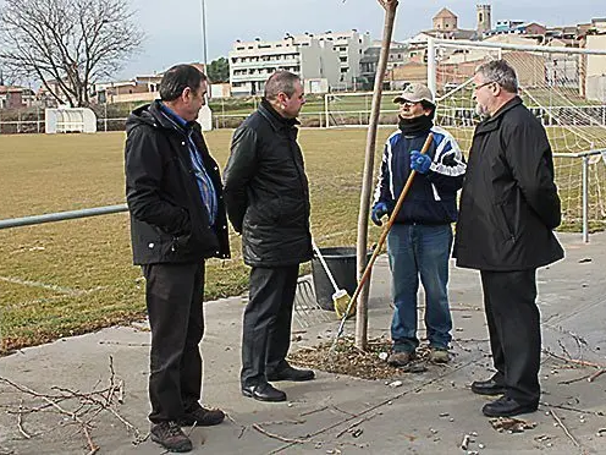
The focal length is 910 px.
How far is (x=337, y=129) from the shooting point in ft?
175

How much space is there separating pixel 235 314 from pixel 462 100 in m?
7.86

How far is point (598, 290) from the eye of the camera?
8.20m

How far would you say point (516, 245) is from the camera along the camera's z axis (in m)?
4.88

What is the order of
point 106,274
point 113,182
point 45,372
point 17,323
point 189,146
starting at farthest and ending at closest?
1. point 113,182
2. point 106,274
3. point 17,323
4. point 45,372
5. point 189,146

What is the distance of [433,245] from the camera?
5876mm

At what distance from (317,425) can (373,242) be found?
642 centimetres

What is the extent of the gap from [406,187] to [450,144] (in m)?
0.40

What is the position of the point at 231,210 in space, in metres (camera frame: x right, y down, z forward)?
(-0.43, -0.10, 5.47)

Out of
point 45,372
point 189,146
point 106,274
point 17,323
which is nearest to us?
point 189,146

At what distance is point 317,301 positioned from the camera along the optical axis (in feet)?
25.6

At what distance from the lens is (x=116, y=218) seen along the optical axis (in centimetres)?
1555

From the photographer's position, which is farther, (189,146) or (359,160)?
(359,160)

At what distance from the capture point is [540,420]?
16.2 feet

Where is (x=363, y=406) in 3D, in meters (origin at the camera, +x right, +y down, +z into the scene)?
(0.35, 1.03, 5.21)

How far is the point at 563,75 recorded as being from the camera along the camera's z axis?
1946cm

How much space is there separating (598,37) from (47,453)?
61.8 m

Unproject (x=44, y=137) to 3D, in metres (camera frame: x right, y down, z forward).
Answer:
(-16.77, -5.83, 59.36)

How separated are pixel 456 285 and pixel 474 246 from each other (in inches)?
145

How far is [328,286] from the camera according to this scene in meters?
7.60

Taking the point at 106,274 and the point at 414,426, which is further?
the point at 106,274

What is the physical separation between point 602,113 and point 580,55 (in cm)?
270

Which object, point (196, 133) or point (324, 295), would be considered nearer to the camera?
point (196, 133)
